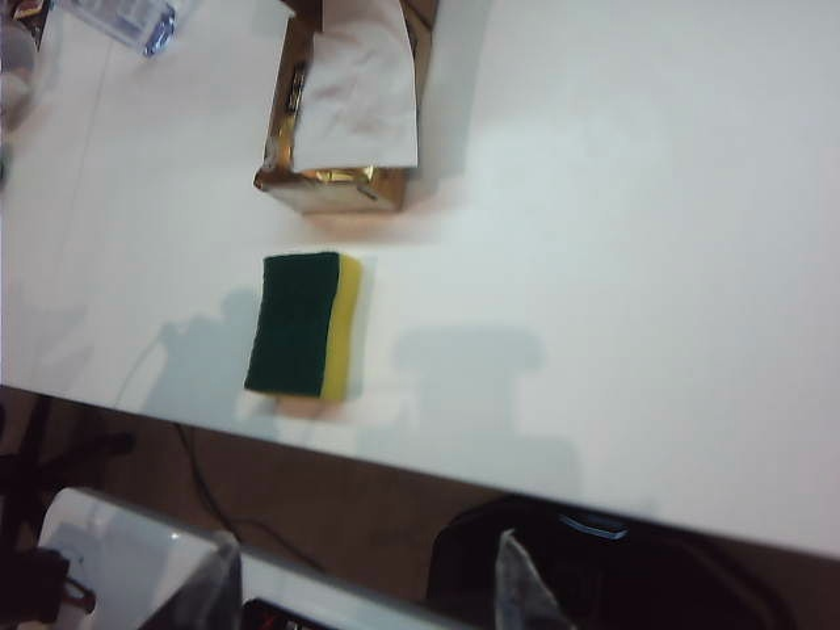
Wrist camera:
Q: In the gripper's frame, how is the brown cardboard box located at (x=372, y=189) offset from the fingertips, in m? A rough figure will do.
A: The gripper should go 0.03 meters left, 0.05 meters down and 0.31 meters forward.
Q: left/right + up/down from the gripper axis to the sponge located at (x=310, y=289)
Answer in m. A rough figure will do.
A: The sideways and vertical offset from the gripper's axis to the sponge located at (x=310, y=289) is 0.08 meters left and 0.12 meters down.
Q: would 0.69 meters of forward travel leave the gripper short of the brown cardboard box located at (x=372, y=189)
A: No
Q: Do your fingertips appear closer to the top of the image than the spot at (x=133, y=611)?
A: Yes.
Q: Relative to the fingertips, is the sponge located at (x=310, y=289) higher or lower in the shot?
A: In the shot, the sponge located at (x=310, y=289) appears higher than the fingertips.
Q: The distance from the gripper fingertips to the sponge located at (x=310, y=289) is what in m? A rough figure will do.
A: About 0.33 meters straight-line.
